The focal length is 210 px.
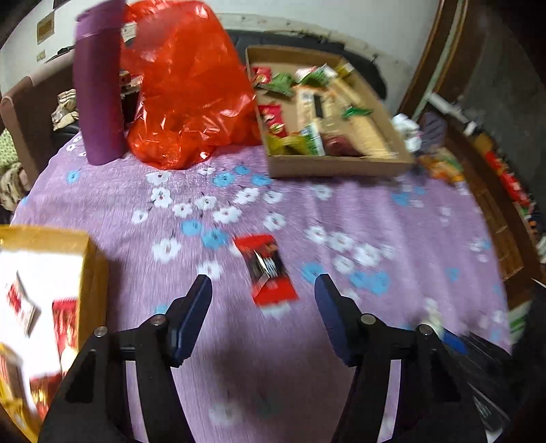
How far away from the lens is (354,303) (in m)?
0.089

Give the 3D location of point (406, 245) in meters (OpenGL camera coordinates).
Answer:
(0.174, -0.027, -0.211)

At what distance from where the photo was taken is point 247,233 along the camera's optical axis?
189 millimetres

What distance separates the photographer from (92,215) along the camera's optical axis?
16.8 centimetres

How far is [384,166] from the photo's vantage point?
8.81 inches

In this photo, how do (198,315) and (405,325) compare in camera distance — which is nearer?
(198,315)

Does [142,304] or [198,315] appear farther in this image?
[142,304]

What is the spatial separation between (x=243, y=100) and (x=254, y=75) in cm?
11.7

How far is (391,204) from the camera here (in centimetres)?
24.0

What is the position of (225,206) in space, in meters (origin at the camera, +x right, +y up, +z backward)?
(-0.037, 0.017, -0.203)

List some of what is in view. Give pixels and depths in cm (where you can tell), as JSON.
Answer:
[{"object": "yellow box", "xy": [91, 266], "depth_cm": 11.4}, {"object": "red plastic bag", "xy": [191, 89], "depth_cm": 18.6}, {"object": "cardboard tray", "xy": [337, 165], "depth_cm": 21.4}, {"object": "purple bottle", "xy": [99, 91]}]

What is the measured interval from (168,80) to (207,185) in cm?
12.9

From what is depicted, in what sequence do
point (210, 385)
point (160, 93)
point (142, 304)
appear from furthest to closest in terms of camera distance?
point (160, 93), point (142, 304), point (210, 385)

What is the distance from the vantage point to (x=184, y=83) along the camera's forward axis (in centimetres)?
17.7

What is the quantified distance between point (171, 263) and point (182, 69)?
0.196 metres

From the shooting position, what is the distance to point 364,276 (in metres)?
0.182

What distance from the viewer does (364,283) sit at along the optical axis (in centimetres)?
17.8

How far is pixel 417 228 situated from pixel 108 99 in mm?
424
